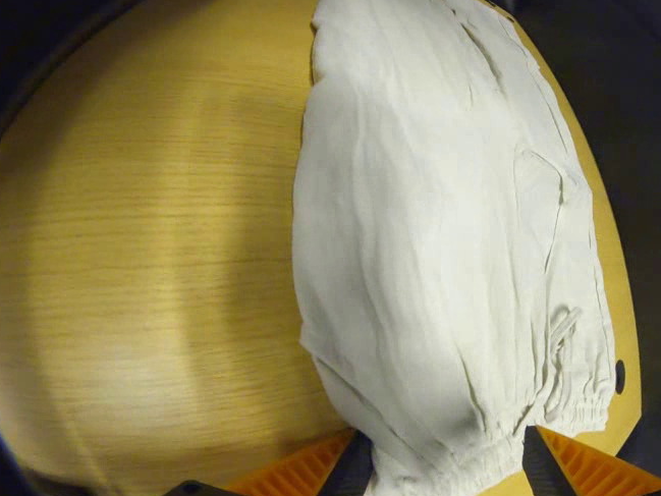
How much distance separates the camera from the surface at (254,412)? Give it in mm. Just the number.

106

When you look at this picture and think about how far things are from the camera, which would you say is nearer, the surface at (304,180) or the surface at (493,46)?

surface at (304,180)

Where along the depth axis is the surface at (167,263), counting from the camera? Give it in mm. Just the number.

111

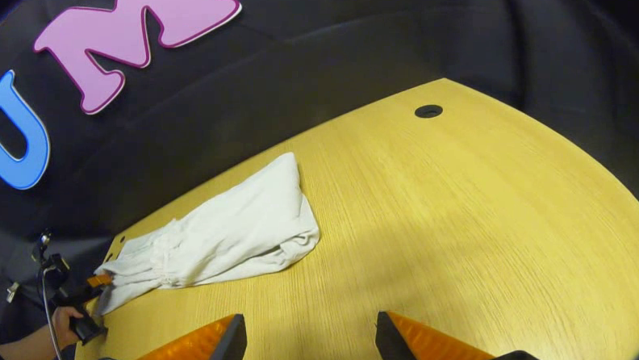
How much distance separates the camera from the booth wall at (272,72)? Give it in mm. Just the number.

447

When you look at this picture and think about how far things are from the camera, which would you say is nearer, the surface at (395,328) or the surface at (216,348)?

surface at (216,348)

Where along the depth axis is the surface at (319,150), counting from the camera? Give it in mm. Just the number.

478

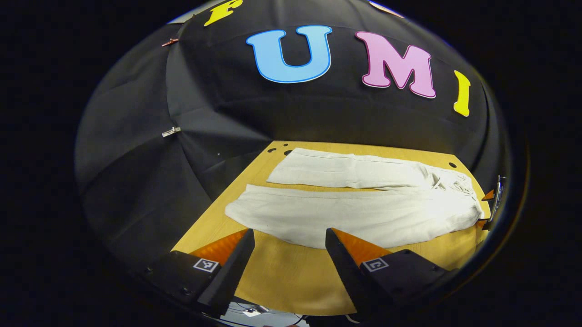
How much distance separates the camera from the surface at (244,127)? Give it in mm. Just the number.

718

When you look at this picture and think about how far things are from the camera, which would you say is nearer, the surface at (214,146) or the surface at (348,189)?

surface at (348,189)

Where along the depth axis is the surface at (317,73), counting from the camera? Give it in mm. Just the number.

432

